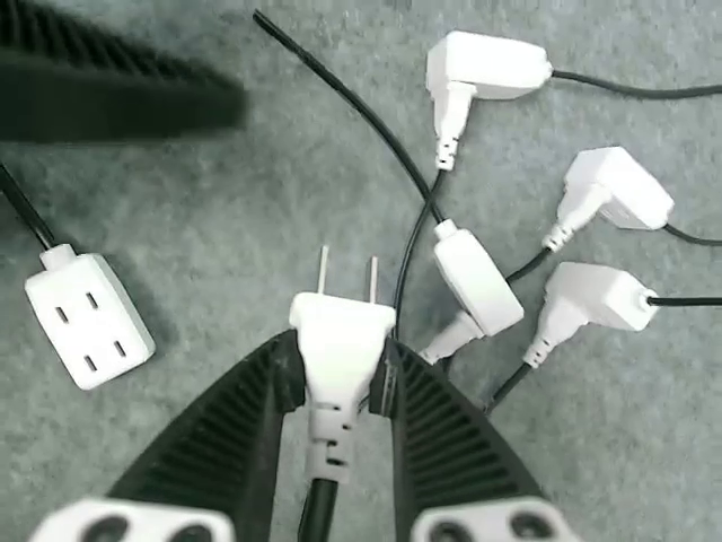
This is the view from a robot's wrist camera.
Q1. What would a ruler say the outlet block is, lengthwise? Measure in centimeters. Just the number.
A1. 5.8

Q2. Say how far the outlet block at pixel [89, 320] is from the grey desk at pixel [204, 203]. Measure in centimeters. Just the number.
A2. 6.7

Q3. How far back from the lens is the grey desk? Measure in centimeters. Just the number.
A3. 22.8

